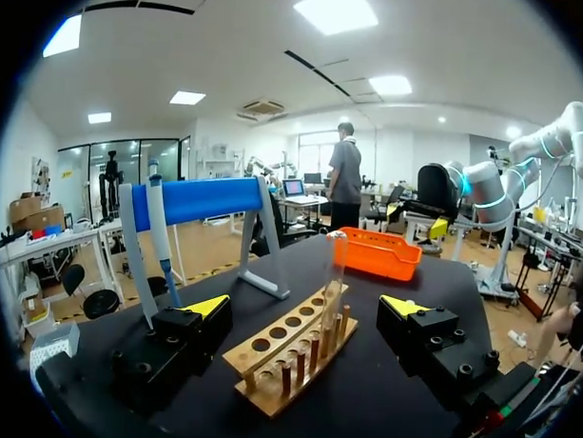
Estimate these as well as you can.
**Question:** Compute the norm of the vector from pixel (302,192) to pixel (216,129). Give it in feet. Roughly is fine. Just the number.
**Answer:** 11

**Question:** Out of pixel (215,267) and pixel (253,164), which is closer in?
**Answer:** pixel (215,267)

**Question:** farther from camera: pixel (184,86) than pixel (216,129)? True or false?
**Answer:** false

